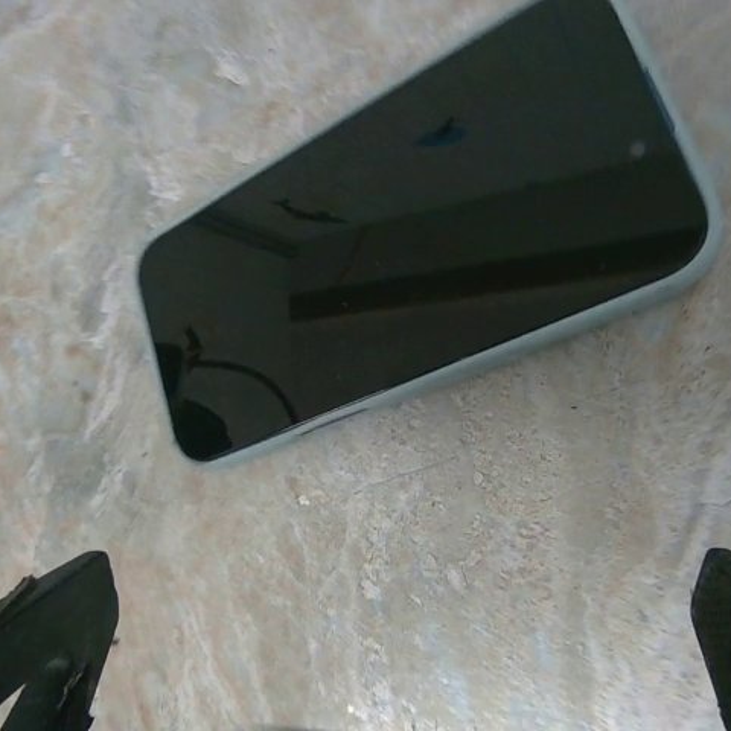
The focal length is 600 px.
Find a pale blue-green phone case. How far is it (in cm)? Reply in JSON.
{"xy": [693, 264], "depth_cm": 11.5}
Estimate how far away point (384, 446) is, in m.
0.154
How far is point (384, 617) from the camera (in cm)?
15.2
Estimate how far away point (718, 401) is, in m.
0.123
